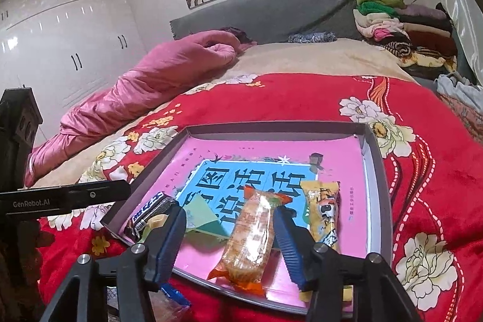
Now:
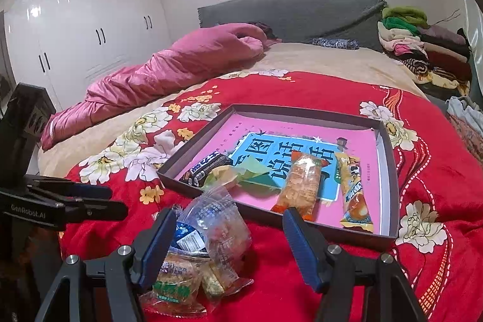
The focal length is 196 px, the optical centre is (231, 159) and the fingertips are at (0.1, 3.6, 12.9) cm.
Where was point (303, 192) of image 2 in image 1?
[248, 252]
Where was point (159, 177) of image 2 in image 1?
[104, 226]
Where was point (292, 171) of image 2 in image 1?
[238, 219]
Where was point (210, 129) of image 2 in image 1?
[160, 161]
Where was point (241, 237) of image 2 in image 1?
[161, 317]
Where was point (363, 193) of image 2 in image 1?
[338, 244]
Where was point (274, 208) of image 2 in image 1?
[211, 274]
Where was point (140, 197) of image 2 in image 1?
[92, 247]
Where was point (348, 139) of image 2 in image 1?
[324, 154]
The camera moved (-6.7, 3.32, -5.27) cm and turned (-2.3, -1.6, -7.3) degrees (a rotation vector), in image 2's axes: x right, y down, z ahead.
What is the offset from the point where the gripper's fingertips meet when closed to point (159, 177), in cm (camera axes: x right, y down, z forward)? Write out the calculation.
In image 1: (104, 226)
Lens distortion: too large to triangulate
Depth by eye ≈ 26.6 cm
Right of the camera ≈ -10.3 cm
Down from the camera ≈ 2.5 cm
Offset = (right, down, depth) − fingertips = (-10.3, 2.5, 26.6) − (0.1, 3.6, 12.9) = (-10.4, -1.1, 13.7) cm
Between the fingers? no
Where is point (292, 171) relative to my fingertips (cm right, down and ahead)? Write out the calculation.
In image 1: (238, 219)
Lens distortion: small
With the camera's turn undone = (238, 219) rotated by (2.3, 1.6, 7.3) degrees = (236, 211)
Shift in x = 236 − 292 = -56 px
Pixels from centre = 236 − 231 = 5 px
Depth = (focal length × move right − pixels from centre × move ahead) / shift = (196 × (-6.7) − 5 × (-5.27)) / (-56) = (-1313.2 − (-26.35)) / (-56) = -1286.85 / (-56) = 23.0 cm
Right of the camera ≈ 7.4 cm
Down from the camera ≈ 1.4 cm
Offset = (right, down, depth) − fingertips = (7.4, 1.4, 23.0) − (0.1, 3.6, 12.9) = (7.3, -2.2, 10.1) cm
Between the fingers? no
